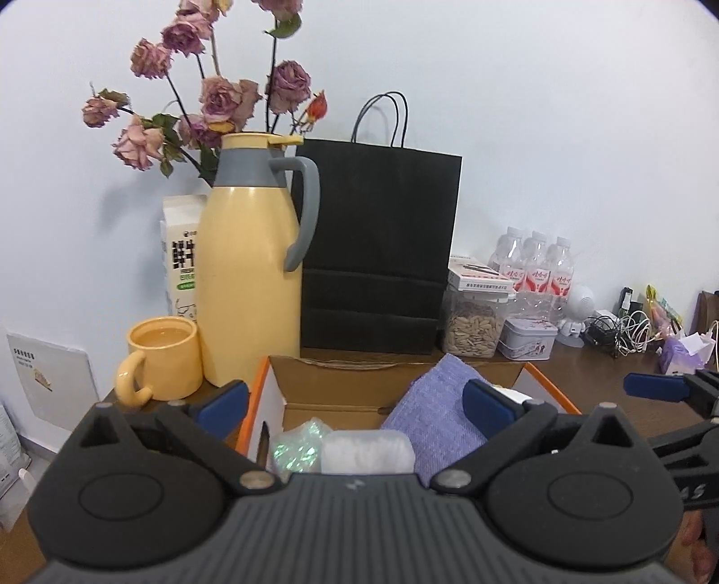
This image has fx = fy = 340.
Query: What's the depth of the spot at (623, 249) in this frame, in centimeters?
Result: roughly 64.4 centimeters
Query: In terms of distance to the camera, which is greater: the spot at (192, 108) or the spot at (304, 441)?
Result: the spot at (192, 108)
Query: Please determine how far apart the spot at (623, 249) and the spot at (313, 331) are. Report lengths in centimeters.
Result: roughly 77.0 centimeters
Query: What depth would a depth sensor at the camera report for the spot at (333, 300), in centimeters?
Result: roughly 52.9 centimeters
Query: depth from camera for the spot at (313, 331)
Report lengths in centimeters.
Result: roughly 53.9 centimeters
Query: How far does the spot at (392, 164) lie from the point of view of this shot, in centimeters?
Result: roughly 47.4 centimeters
